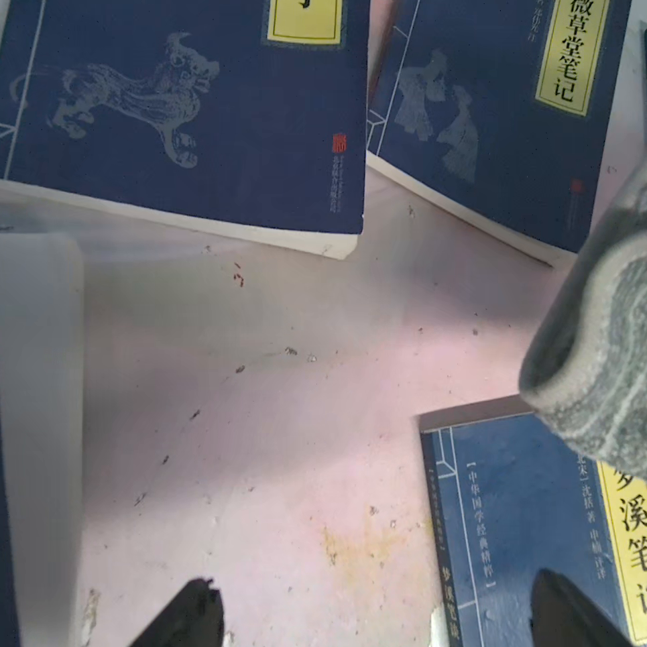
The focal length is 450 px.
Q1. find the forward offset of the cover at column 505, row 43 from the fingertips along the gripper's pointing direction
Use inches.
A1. 8.7 in

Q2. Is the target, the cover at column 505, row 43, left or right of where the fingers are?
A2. right

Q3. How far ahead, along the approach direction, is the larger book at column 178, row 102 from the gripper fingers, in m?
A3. 0.124 m

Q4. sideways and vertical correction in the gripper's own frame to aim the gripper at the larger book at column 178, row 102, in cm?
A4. 7.4 cm left, then 8.2 cm up

